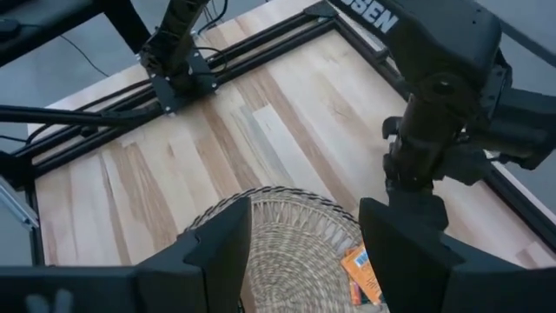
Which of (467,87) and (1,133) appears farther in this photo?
(1,133)

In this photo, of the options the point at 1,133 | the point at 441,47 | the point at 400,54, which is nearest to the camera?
the point at 441,47

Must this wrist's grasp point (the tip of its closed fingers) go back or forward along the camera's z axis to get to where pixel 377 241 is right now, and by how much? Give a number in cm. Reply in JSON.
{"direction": "back", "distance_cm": 1.9}

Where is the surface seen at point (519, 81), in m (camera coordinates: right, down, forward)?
(1.287, -0.409, 1.487)

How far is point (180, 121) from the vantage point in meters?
0.59

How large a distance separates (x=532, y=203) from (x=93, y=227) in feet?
2.41

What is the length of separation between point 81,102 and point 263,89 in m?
0.42

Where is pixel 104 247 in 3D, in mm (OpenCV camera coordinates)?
(-305, 157, 490)

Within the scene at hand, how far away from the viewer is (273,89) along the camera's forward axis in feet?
1.95

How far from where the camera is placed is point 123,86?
642 mm

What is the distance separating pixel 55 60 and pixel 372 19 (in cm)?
241.9

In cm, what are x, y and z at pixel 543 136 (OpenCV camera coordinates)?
(23.4, -1.9, 24.7)

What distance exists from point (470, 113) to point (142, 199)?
1.690ft

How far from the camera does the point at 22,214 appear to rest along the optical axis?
0.51 meters

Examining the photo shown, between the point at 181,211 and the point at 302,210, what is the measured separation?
216 millimetres

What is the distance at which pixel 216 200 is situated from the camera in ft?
1.65

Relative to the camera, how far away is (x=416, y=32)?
219 millimetres

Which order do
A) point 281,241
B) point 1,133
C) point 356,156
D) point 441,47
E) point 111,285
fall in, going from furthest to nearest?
point 1,133, point 356,156, point 281,241, point 441,47, point 111,285

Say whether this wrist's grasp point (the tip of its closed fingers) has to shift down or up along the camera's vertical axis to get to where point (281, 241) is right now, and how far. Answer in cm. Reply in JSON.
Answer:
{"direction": "down", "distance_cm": 11.6}

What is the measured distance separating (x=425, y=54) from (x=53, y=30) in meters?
0.87

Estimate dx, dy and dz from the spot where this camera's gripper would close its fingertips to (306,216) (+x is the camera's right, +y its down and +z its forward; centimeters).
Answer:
(3.5, 7.9, 35.7)

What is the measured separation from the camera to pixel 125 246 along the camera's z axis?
0.49m

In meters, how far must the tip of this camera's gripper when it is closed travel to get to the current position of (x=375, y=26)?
0.19

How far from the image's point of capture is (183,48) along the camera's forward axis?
47.9 cm

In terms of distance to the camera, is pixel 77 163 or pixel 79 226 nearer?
pixel 79 226

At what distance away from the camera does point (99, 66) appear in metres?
1.87
